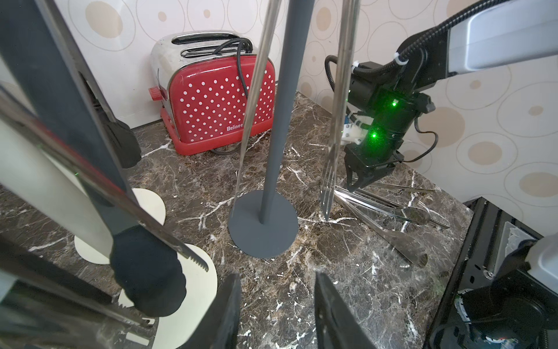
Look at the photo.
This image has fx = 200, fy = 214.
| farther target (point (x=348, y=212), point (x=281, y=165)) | point (x=281, y=165) |
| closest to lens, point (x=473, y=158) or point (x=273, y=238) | point (x=273, y=238) |
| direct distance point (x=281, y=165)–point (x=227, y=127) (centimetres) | 16.0 |
